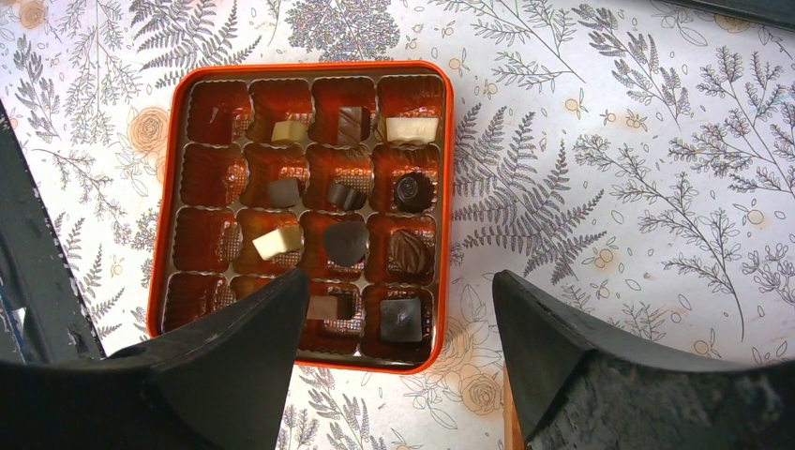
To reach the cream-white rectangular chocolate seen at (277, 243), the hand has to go left.
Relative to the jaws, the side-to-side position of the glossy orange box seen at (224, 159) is 13 cm to the left.
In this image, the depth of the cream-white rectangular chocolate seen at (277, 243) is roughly 27 cm.
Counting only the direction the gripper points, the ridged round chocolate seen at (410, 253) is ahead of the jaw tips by 8 cm.
